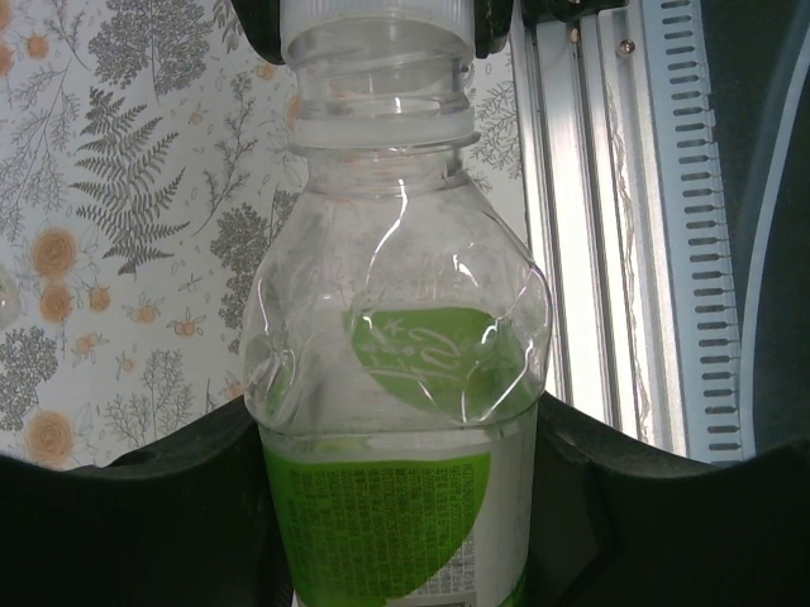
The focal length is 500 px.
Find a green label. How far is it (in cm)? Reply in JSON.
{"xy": [370, 527], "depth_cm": 8.1}
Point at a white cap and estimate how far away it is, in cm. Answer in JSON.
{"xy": [299, 22], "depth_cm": 7.4}
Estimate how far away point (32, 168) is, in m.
0.404
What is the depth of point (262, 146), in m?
0.375
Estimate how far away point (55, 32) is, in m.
0.408
